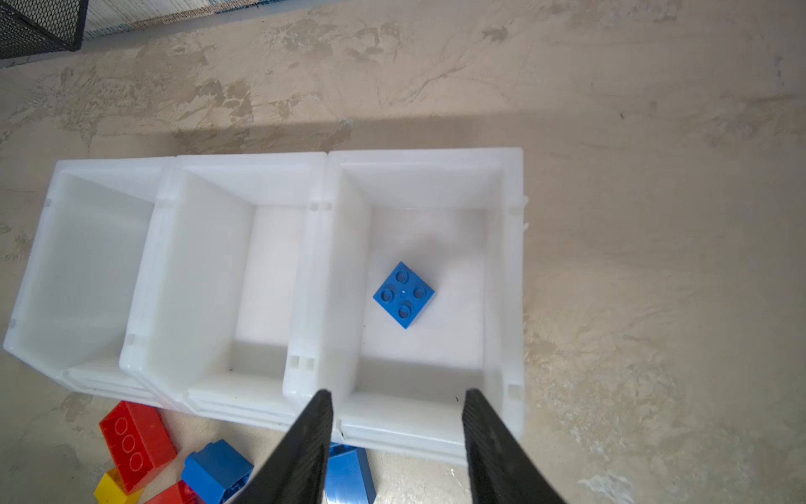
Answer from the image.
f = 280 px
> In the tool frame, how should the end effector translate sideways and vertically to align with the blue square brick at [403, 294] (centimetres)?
0.5 centimetres to the right / 2.8 centimetres down
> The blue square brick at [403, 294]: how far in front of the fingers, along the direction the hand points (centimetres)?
Around 10.1 centimetres
